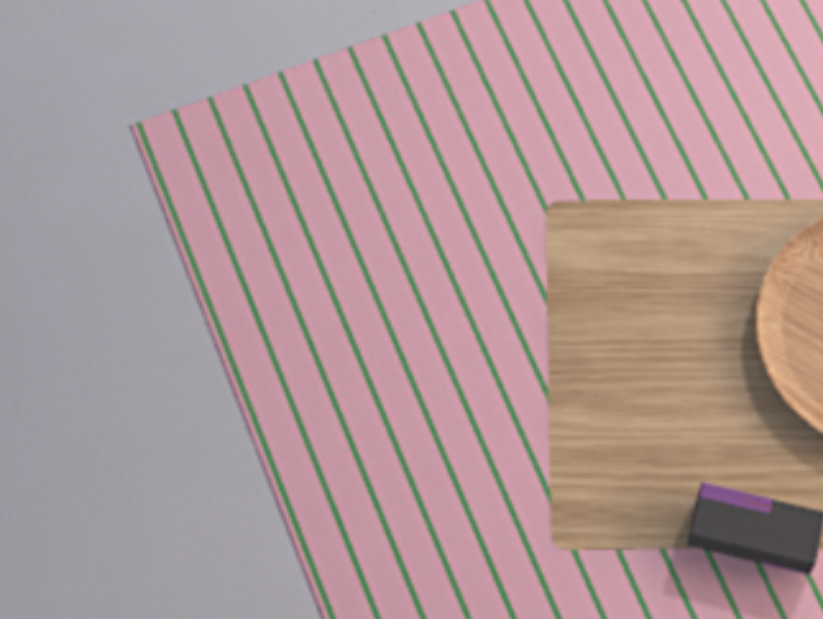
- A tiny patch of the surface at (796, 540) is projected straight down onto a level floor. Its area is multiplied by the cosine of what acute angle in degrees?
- 0°
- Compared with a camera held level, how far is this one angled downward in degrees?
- 68°
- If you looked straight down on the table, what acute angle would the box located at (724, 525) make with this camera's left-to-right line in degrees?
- 15°
